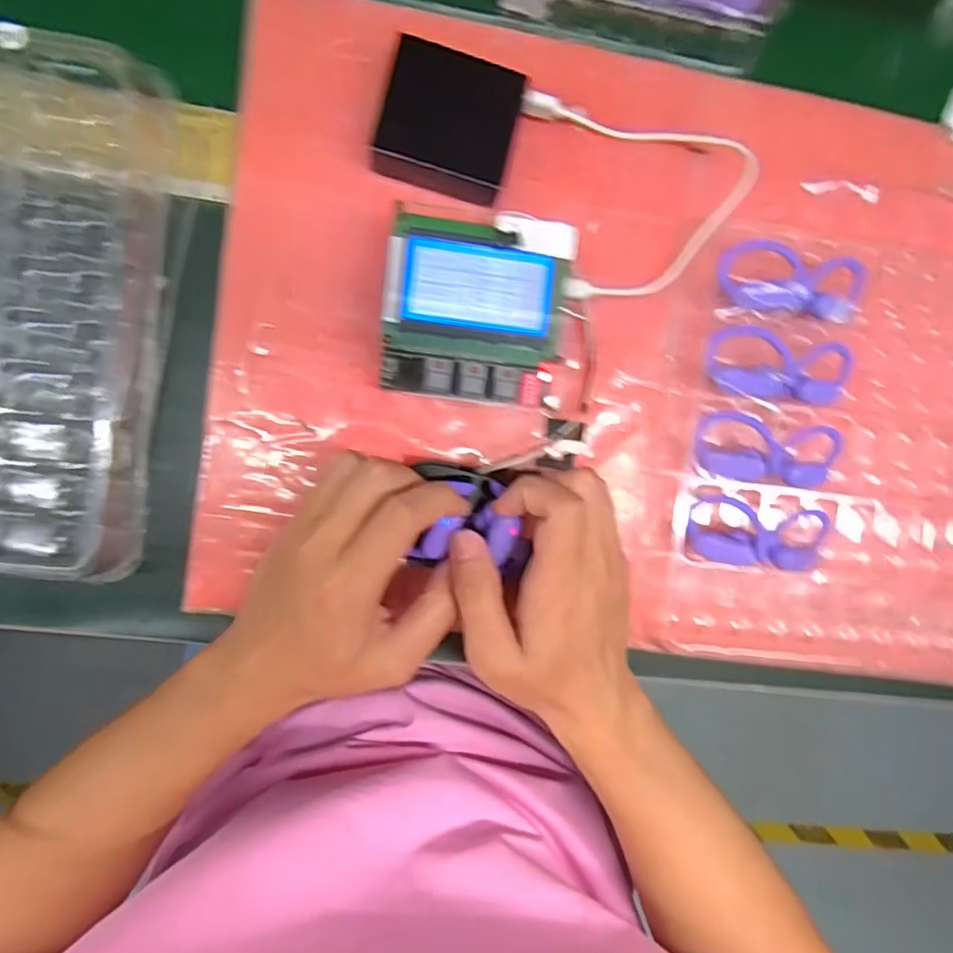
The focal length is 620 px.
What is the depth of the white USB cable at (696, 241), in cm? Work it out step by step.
Edge pixels: (523, 98), (756, 181)
Real size ~ 13.6 cm
Size in pixels = sqrt((756 - 523)**2 + (181 - 98)**2) = 247 px
Distance = focal length * real size / size in pixels = 620 * 13.6 / 247 = 34.1 cm
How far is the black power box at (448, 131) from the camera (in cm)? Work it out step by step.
Edge pixels: (466, 54), (428, 190)
Real size ~ 7.6 cm
Size in pixels = sqrt((466 - 428)**2 + (190 - 54)**2) = 141 px
Distance = focal length * real size / size in pixels = 620 * 7.6 / 141 = 33.4 cm
